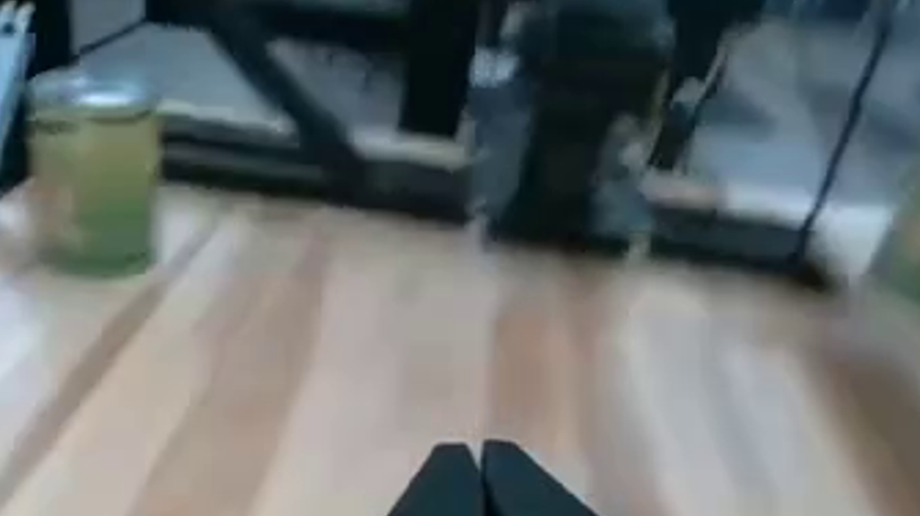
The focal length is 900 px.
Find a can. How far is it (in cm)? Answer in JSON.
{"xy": [94, 113], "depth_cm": 45.3}
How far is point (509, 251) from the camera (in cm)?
60.0
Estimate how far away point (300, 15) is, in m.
0.987
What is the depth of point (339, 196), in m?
0.624
